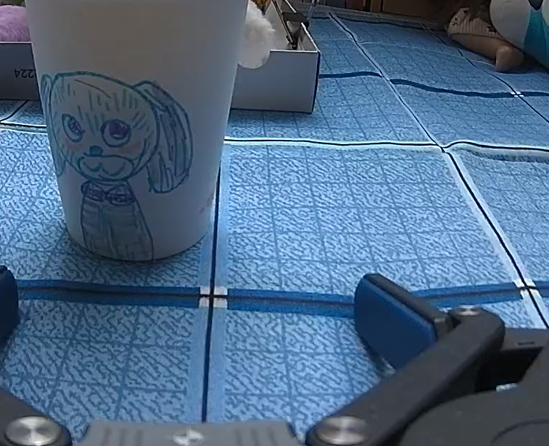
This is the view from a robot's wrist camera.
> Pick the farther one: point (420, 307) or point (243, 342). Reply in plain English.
Point (243, 342), I'd say.
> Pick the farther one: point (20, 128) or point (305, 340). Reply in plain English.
Point (20, 128), I'd say.
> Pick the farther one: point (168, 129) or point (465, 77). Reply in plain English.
Point (465, 77), I'd say.
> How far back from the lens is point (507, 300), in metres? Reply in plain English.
I'd estimate 0.171 m.
